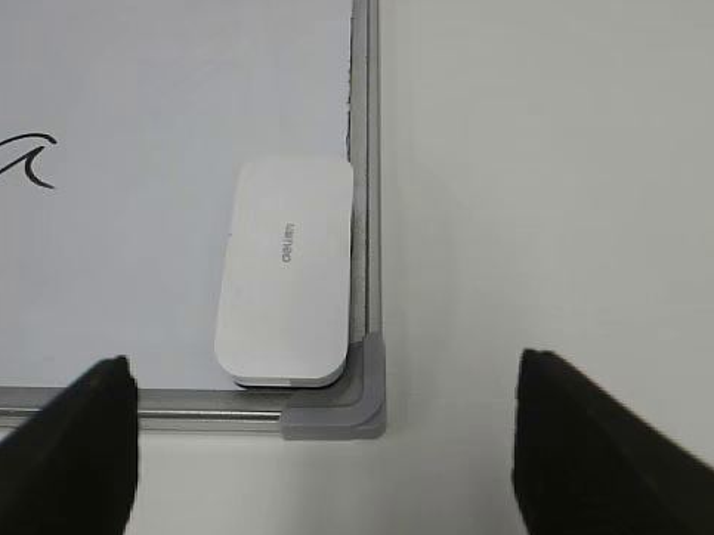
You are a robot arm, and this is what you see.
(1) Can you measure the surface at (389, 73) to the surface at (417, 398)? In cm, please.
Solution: 22.5 centimeters
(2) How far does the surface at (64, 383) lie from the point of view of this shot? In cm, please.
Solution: 34.0 centimeters
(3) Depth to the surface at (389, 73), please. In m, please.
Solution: 0.468 meters
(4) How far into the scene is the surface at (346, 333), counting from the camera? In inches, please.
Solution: 12.5 inches
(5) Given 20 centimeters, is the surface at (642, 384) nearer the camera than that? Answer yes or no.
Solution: no
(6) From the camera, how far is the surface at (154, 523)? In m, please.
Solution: 0.311 meters
